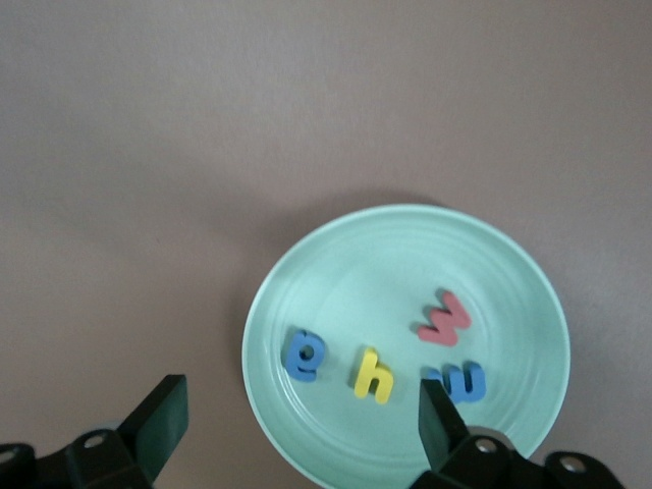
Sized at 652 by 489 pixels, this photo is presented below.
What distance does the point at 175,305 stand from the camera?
0.275m

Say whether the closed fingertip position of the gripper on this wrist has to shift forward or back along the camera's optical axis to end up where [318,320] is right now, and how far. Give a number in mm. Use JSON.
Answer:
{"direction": "forward", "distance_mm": 101}

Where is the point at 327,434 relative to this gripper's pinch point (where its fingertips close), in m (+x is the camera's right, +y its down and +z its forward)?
(0.009, 0.067, 0.110)

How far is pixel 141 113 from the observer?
0.830 ft

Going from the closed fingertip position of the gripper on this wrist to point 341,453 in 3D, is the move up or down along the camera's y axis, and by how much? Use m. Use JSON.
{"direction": "down", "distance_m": 0.080}

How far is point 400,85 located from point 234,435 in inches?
10.55

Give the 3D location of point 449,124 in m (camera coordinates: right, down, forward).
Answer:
(0.074, -0.077, 0.243)

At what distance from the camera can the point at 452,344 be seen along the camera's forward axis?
25.6 centimetres

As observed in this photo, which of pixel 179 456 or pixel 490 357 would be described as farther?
pixel 179 456

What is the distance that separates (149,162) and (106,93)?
5.1 centimetres

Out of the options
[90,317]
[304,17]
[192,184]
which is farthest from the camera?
[90,317]

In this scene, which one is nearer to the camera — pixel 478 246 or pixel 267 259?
pixel 478 246

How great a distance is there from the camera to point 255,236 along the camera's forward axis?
26.3 cm

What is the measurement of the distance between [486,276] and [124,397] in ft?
0.887

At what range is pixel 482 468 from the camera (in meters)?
0.096

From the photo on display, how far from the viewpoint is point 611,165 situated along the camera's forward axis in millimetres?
242

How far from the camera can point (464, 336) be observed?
0.852 feet

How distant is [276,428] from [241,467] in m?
0.063

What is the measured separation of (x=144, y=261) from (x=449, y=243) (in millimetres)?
204

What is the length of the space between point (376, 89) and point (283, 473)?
10.92 inches

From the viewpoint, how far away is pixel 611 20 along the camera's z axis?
0.228 metres

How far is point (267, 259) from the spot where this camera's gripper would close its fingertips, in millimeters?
119

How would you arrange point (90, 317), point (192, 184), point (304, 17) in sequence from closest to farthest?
1. point (304, 17)
2. point (192, 184)
3. point (90, 317)

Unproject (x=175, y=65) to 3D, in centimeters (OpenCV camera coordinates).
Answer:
(-9.7, -11.5, 24.7)

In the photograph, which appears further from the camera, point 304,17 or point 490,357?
point 490,357

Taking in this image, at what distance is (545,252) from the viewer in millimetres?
253

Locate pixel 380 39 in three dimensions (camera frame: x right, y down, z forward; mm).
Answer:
(31, -127, 237)
